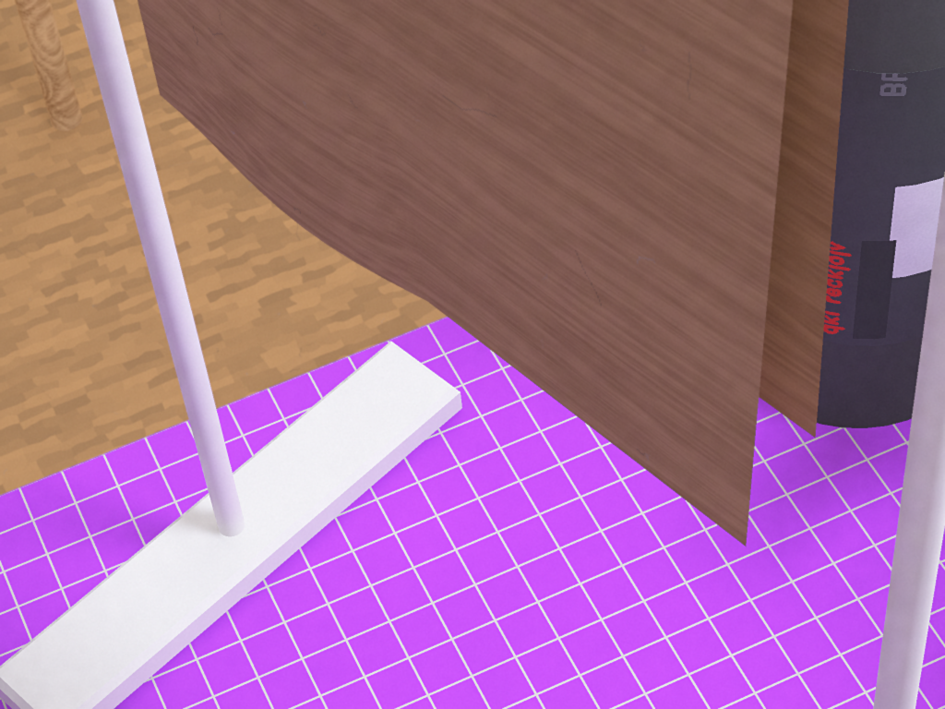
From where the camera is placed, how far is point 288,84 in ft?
1.492

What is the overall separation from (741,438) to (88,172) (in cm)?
168.6

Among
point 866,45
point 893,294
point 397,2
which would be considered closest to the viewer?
point 397,2

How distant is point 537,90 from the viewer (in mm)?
392

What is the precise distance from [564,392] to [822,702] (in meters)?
0.235

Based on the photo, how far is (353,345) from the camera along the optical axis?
1.906 meters

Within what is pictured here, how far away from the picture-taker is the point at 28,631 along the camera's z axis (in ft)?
2.246

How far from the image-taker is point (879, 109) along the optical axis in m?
0.602

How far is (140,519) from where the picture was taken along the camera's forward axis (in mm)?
706

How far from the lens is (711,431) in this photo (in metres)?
0.416

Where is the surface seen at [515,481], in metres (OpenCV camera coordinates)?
(0.013, 0.038, 0.706)

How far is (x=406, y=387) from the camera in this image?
28.17 inches

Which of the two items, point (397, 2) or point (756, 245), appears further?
point (397, 2)

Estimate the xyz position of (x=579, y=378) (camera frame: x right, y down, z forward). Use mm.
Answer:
(20, 4, 442)

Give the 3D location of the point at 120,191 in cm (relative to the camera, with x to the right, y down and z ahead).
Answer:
(-30.2, -14.0, 202.7)

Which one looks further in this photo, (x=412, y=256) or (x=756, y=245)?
(x=412, y=256)

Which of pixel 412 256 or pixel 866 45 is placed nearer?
pixel 412 256

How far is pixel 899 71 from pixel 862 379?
12.7 centimetres

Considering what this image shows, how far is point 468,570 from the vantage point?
2.256 feet

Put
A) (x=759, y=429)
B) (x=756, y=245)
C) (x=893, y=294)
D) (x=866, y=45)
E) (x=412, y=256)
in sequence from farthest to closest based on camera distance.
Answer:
1. (x=759, y=429)
2. (x=893, y=294)
3. (x=866, y=45)
4. (x=412, y=256)
5. (x=756, y=245)

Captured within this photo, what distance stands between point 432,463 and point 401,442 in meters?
0.013

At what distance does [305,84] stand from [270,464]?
26.6cm

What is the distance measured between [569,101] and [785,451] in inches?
13.23
